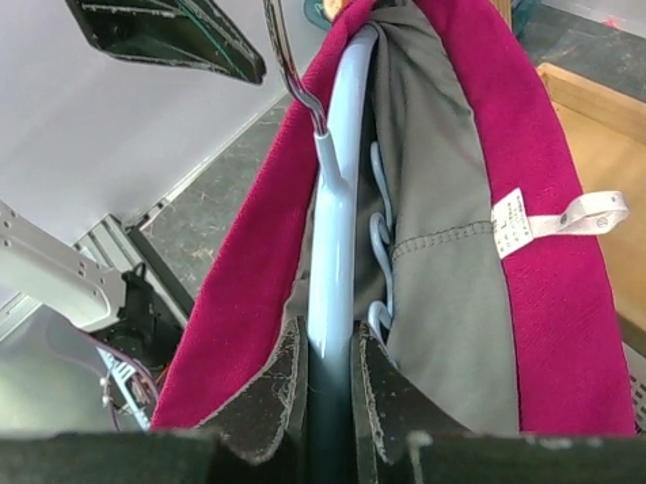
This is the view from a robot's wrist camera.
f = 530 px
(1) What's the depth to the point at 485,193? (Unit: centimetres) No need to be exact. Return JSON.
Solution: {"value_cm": 23}
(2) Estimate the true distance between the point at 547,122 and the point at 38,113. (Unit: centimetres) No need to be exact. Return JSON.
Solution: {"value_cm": 76}
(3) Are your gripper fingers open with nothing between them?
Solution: No, they're holding something.
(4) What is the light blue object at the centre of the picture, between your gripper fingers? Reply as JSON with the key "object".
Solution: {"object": "hanger"}
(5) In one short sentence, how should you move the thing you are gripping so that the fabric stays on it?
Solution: Keep a firm grip and move it slowly and smoothly so the fabric doesn't slip off.
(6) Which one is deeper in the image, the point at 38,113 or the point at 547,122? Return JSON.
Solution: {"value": "point at 38,113"}
